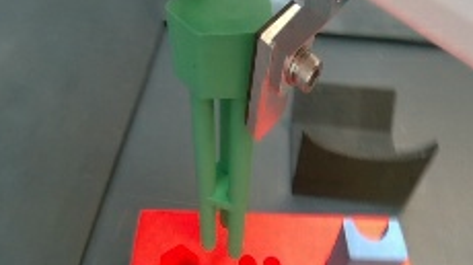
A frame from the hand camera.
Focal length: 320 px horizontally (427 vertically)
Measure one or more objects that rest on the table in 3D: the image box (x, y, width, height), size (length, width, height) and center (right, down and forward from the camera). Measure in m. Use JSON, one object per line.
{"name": "dark gray curved block", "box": [292, 84, 146, 123], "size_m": [0.120, 0.104, 0.068], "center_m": [0.124, 0.001, 0.370]}

